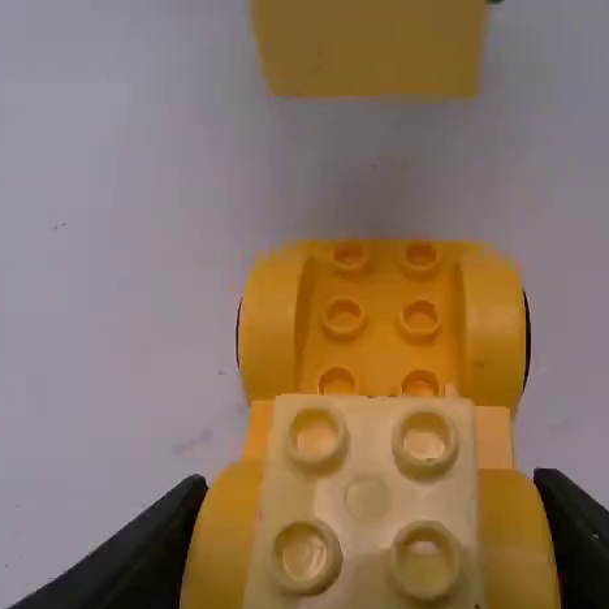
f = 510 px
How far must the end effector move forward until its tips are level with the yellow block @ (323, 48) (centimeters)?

2.7 centimeters

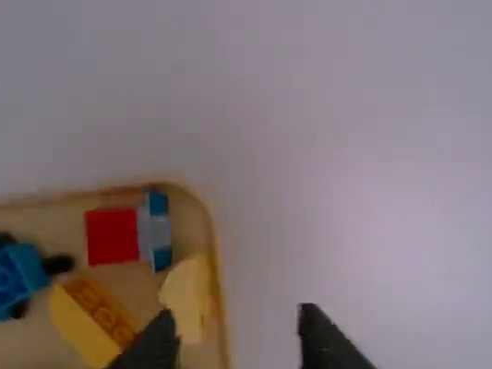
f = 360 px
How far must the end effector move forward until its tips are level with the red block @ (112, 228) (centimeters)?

11.3 centimeters

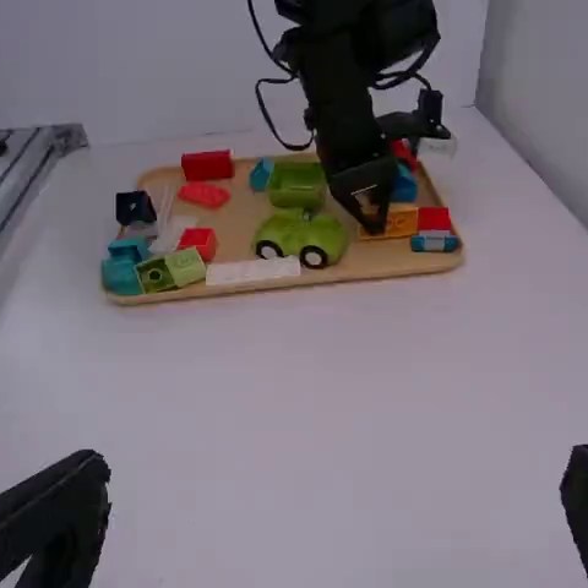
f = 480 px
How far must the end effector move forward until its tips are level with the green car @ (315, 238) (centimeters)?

40.0 centimeters

